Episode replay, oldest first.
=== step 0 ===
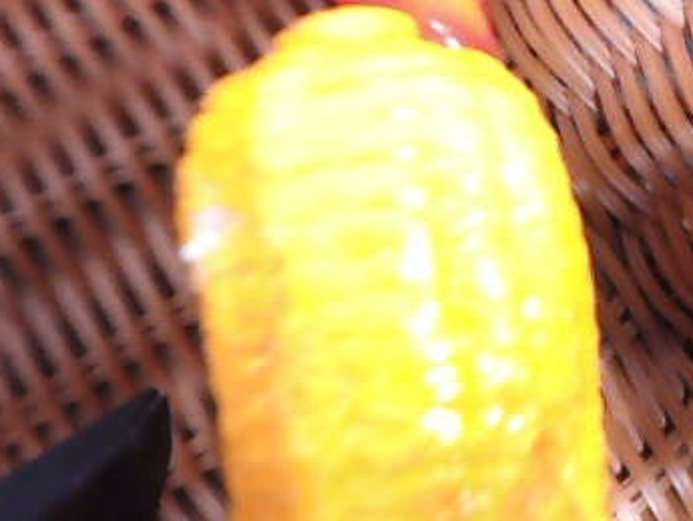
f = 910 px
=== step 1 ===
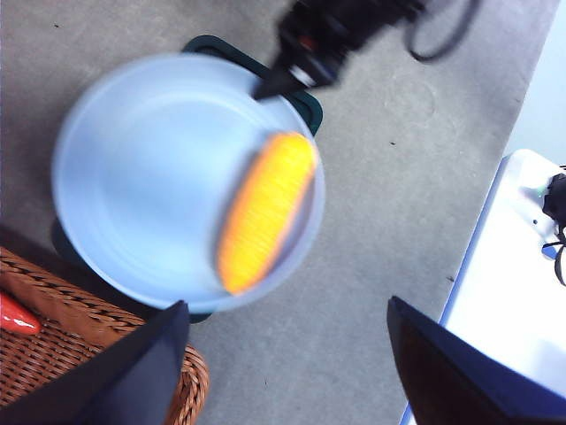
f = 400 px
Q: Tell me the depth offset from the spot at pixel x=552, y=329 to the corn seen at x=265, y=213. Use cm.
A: about -9.3 cm
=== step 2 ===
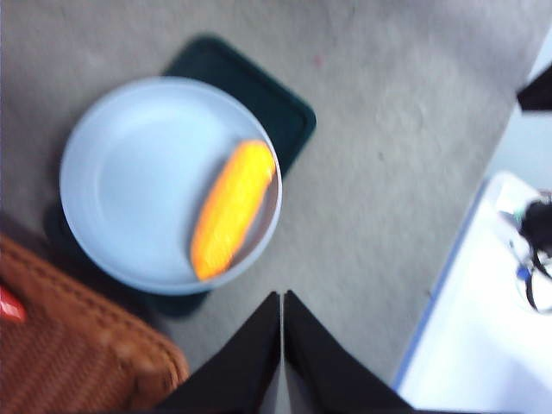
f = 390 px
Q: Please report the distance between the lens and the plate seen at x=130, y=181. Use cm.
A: about 39.1 cm
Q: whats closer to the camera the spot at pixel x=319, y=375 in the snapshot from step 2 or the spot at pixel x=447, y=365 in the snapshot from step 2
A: the spot at pixel x=319, y=375 in the snapshot from step 2
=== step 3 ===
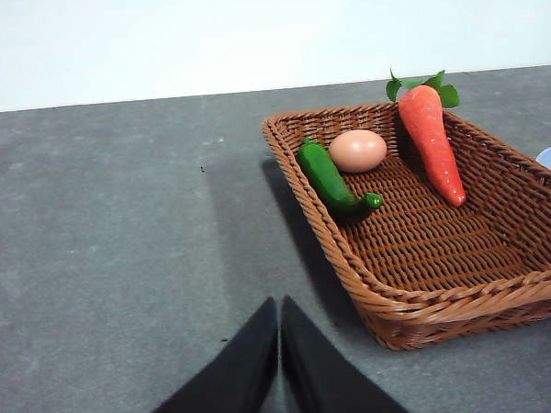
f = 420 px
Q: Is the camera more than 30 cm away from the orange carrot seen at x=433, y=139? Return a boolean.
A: true
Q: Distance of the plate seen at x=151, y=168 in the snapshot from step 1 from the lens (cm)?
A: about 36.6 cm
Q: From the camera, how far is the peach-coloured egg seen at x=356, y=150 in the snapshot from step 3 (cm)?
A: about 41.1 cm
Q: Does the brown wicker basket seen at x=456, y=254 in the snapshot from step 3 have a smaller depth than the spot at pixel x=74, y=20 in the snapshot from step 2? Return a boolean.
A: true
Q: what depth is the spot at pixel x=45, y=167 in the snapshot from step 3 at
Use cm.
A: about 49.2 cm
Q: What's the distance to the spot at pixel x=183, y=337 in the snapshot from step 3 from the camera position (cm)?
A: about 27.1 cm
